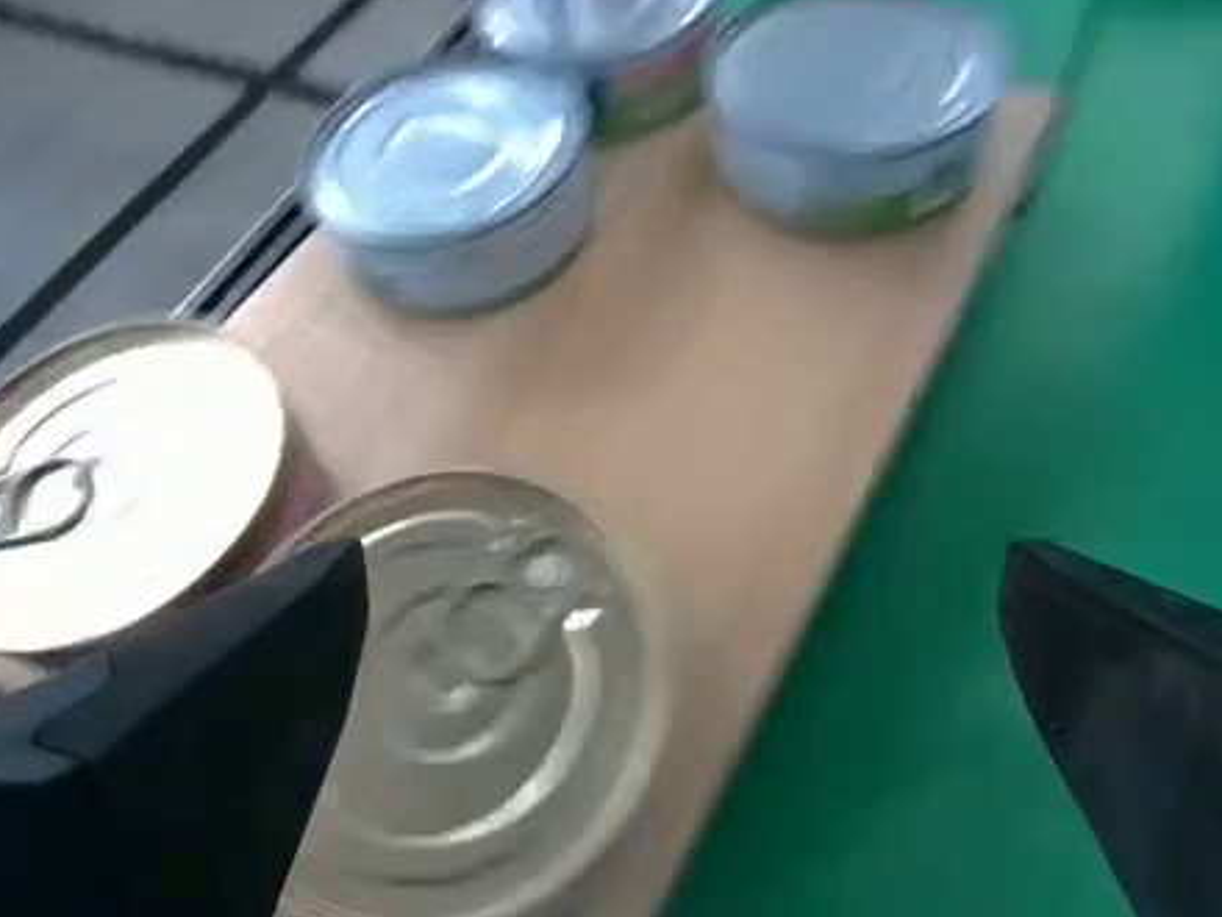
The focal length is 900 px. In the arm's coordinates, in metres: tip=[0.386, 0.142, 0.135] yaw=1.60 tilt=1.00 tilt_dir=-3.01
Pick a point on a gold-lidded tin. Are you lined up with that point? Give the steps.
Gold-lidded tin: pixel (101, 479)
Where the gripper would land if it went straight down: (743, 836)
Offset right in the image: about -0.130 m
Offset up in the image: about 0.058 m
Image right, in the arm's axes = (cos(yaw), sin(yaw)) = (cos(1.60), sin(1.60)) = (-0.029, 1.000)
Image up, in the arm's axes = (-sin(yaw), cos(yaw)) = (-1.000, -0.029)
Move = offset right * image right + offset up * image up = -0.130 * (-0.029, 1.000) + 0.058 * (-1.000, -0.029) = (-0.054, -0.132) m
Target = tip + move = (0.386, 0.142) + (-0.054, -0.132) = (0.332, 0.010) m
Length of the move = sqrt((-0.054)^2 + (-0.132)^2) = 0.143 m
Lined up (within 0.02 m)? 0.143 >= 0.02, so no
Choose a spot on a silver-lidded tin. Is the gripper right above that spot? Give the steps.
Silver-lidded tin: pixel (448, 173)
Where the gripper would land if it went straight down: (743, 836)
Offset right in the image: about -0.065 m
Offset up in the image: about 0.159 m
Image right, in the arm's axes = (cos(yaw), sin(yaw)) = (cos(1.60), sin(1.60)) = (-0.029, 1.000)
Image up, in the arm's axes = (-sin(yaw), cos(yaw)) = (-1.000, -0.029)
Move = offset right * image right + offset up * image up = -0.065 * (-0.029, 1.000) + 0.159 * (-1.000, -0.029) = (-0.157, -0.070) m
Target = tip + move = (0.386, 0.142) + (-0.157, -0.070) = (0.229, 0.072) m
Length of the move = sqrt((-0.157)^2 + (-0.070)^2) = 0.172 m
Lined up (within 0.02 m)? 0.172 >= 0.02, so no
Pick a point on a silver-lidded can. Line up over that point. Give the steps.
Silver-lidded can: pixel (856, 73)
Where the gripper would land if it went straight down: (743, 836)
Offset right in the image: about 0.051 m
Offset up in the image: about 0.183 m
Image right, in the arm's axes = (cos(yaw), sin(yaw)) = (cos(1.60), sin(1.60)) = (-0.029, 1.000)
Image up, in the arm's axes = (-sin(yaw), cos(yaw)) = (-1.000, -0.029)
Move = offset right * image right + offset up * image up = 0.051 * (-0.029, 1.000) + 0.183 * (-1.000, -0.029) = (-0.184, 0.046) m
Target = tip + move = (0.386, 0.142) + (-0.184, 0.046) = (0.202, 0.188) m
Length of the move = sqrt((-0.184)^2 + 0.046^2) = 0.190 m
Lined up to begin with (within 0.02 m)? 0.190 >= 0.02, so no
